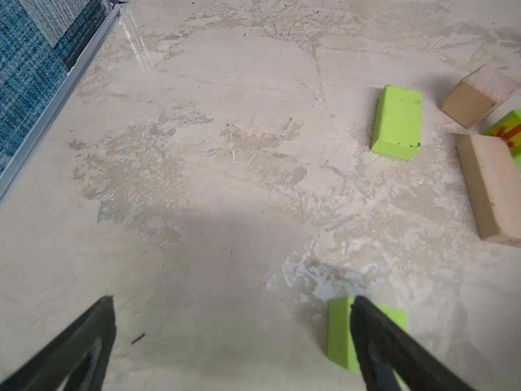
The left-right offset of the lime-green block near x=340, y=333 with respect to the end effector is 5.5cm to the right.
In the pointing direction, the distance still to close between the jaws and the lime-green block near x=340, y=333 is 1.2cm.
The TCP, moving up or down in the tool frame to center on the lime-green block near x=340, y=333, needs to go 3.7cm down.
